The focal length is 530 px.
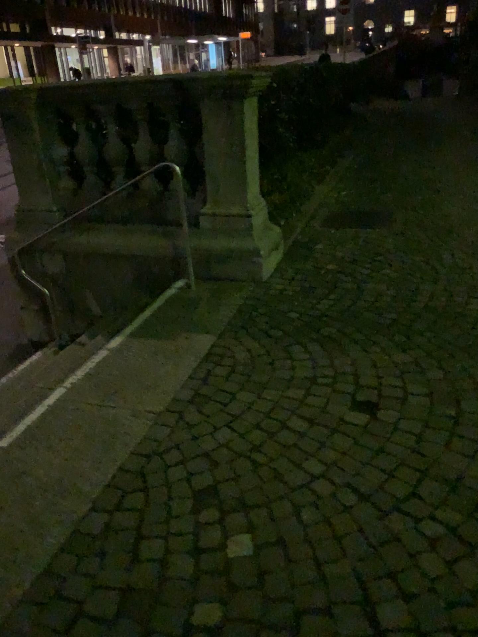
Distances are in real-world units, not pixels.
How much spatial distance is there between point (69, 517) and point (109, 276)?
2694 mm

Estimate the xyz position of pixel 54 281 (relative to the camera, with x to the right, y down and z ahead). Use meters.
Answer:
(-1.58, -0.26, 4.54)

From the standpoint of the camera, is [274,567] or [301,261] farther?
[301,261]

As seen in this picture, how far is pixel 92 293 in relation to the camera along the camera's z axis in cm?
447

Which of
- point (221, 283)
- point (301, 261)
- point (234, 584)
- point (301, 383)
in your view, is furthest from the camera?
point (301, 261)

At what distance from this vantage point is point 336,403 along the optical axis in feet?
8.13

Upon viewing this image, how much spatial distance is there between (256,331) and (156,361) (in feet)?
2.14

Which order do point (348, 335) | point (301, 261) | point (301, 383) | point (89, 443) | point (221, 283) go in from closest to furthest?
point (89, 443), point (301, 383), point (348, 335), point (221, 283), point (301, 261)

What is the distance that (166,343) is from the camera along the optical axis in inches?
124

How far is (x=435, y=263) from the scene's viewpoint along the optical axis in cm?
399

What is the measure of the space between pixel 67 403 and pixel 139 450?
1.93 ft

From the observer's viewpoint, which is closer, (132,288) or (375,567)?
(375,567)

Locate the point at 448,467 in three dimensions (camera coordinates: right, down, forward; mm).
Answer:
(804, 598, 2014)

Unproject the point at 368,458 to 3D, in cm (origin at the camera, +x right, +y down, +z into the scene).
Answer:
(52, 59, 211)

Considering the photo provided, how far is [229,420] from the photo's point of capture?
241cm

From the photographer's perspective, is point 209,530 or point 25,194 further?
point 25,194

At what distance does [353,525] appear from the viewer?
1.81m

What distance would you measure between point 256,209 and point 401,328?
1.45 m

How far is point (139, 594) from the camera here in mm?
1624

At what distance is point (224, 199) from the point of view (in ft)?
12.9

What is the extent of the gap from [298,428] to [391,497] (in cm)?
54

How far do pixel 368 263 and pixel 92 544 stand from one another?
9.95ft

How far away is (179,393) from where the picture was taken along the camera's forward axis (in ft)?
8.66
